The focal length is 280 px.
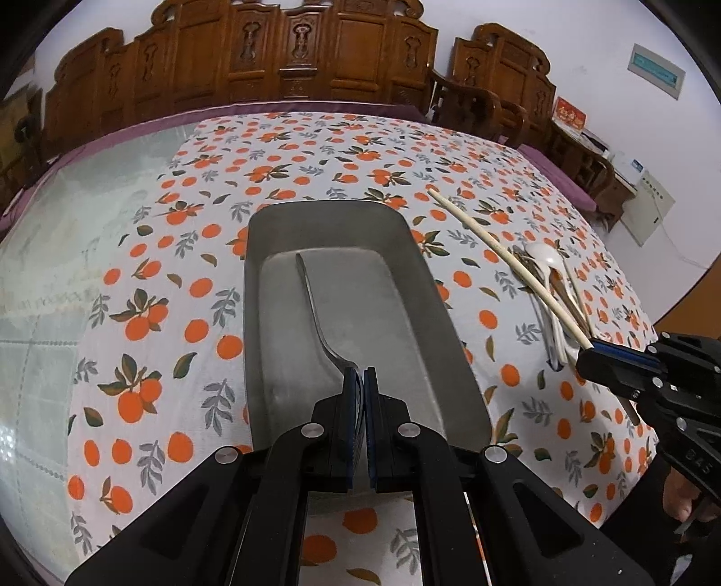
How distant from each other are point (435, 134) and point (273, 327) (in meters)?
0.576

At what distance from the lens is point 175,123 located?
69.7 cm

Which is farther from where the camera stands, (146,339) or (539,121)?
(539,121)

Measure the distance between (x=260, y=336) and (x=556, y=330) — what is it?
0.933 ft

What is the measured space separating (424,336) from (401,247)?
0.250 ft

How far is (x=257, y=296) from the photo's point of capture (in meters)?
0.208

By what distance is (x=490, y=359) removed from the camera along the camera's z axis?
21.5 centimetres

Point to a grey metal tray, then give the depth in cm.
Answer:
(424, 280), 19.8 cm

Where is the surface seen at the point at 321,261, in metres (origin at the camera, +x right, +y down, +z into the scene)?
(-0.034, -0.040, 0.241)

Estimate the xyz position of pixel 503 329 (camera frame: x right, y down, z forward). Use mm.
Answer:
(135, 21, 236)

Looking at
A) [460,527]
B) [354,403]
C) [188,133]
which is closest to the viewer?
[460,527]

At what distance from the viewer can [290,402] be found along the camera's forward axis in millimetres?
170

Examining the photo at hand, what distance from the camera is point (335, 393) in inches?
7.09

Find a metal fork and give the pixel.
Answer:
[314,313]

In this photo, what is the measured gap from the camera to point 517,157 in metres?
0.587

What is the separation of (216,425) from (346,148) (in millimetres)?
418

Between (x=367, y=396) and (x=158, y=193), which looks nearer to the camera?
(x=367, y=396)

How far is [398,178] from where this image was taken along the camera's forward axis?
36.0 centimetres

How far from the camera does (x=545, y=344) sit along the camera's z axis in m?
0.235
